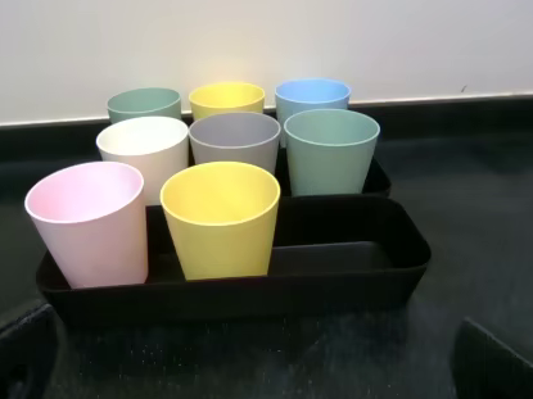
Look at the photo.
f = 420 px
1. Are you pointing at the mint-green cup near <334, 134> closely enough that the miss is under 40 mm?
no
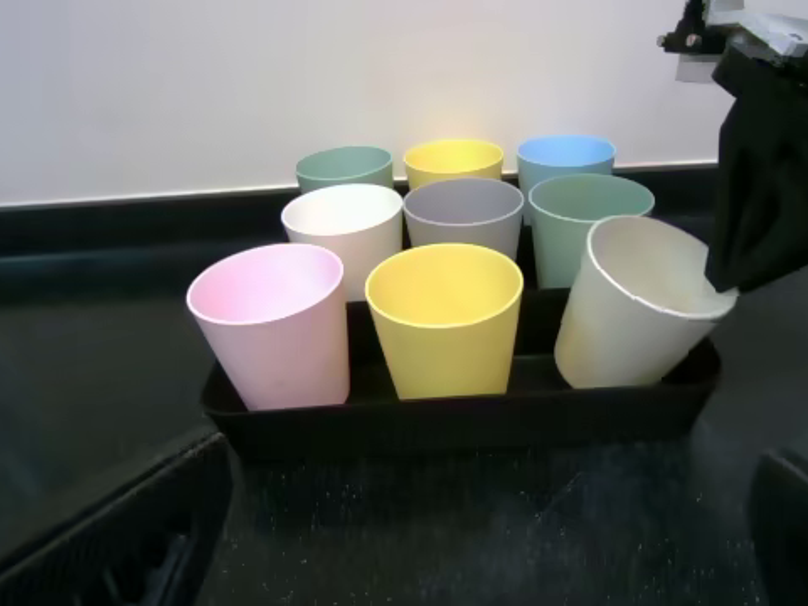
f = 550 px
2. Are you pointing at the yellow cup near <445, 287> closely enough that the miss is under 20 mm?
no
